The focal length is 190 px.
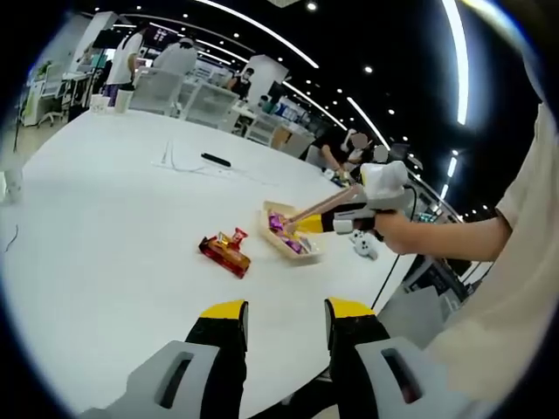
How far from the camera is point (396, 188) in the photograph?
0.793 feet

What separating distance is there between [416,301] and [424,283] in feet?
8.607

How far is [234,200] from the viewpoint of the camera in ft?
1.617

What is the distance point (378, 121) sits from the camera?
13.903 ft

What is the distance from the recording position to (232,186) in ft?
1.803

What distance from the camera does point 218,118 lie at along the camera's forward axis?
5.360ft

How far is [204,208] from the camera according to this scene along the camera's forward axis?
0.401 meters

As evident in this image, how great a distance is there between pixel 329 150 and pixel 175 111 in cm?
153.0

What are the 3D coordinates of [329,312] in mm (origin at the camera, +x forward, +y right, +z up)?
(89, 25, -53)

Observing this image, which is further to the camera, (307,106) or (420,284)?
(307,106)

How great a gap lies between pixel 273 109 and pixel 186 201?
394.4 cm

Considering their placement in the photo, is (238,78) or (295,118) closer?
(238,78)

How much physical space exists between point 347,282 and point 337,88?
210.08 inches

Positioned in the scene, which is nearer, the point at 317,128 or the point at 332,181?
the point at 332,181

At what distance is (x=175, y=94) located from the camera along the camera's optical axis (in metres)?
1.211

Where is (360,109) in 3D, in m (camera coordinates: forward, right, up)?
(4.191, 2.111, 2.877)

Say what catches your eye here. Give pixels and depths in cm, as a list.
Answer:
- cream hexagonal container (284, 248): 41.1 cm

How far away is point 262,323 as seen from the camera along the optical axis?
0.831ft
